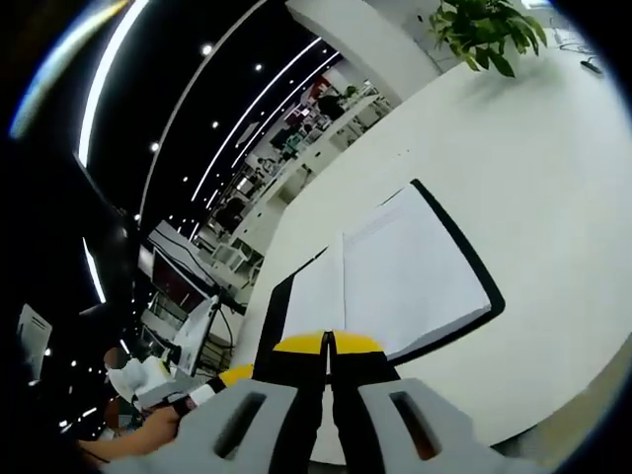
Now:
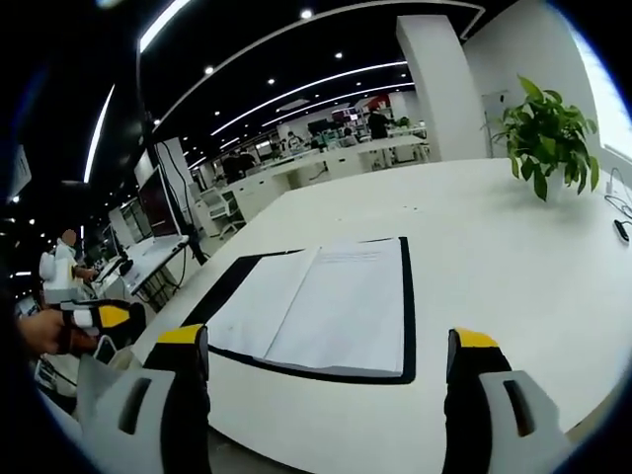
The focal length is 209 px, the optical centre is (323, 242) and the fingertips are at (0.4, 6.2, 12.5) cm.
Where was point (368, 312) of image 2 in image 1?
[423, 264]
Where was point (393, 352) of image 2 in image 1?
[471, 286]
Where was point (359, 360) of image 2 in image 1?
[443, 315]
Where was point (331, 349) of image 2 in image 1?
[408, 319]
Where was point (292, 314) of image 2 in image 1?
[351, 309]
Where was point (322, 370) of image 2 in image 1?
[411, 348]
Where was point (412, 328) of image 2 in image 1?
[474, 254]
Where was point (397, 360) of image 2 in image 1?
[480, 294]
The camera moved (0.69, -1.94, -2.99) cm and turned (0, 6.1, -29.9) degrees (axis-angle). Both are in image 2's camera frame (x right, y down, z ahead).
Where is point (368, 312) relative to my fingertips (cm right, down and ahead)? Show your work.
Same point in image 1: (423, 264)
Lens distortion: small
With the camera's turn undone = (423, 264) rotated by (0, -6.1, 29.9) degrees = (375, 303)
Shift in y = 303 - 312 = -9 px, too small to triangulate
Estimated depth ≈ 28.2 cm
Right of the camera ≈ 6.4 cm
Down from the camera ≈ 10.0 cm
From the fingertips = (right, down, depth) - fingertips = (6.4, 10.0, 28.2) - (0.4, 6.2, 12.5) = (6.0, 3.8, 15.7) cm
Would closing now pinch that exact spot? no
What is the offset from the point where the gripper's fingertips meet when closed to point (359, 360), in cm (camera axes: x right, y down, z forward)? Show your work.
Same point in image 1: (443, 315)
Lens distortion: too large to triangulate
Estimated depth ≈ 21.9 cm
Right of the camera ≈ 4.2 cm
Down from the camera ≈ 14.1 cm
From the fingertips = (right, down, depth) - fingertips = (4.2, 14.1, 21.9) - (0.4, 6.2, 12.5) = (3.8, 7.9, 9.4) cm
Would closing now pinch that exact spot? no
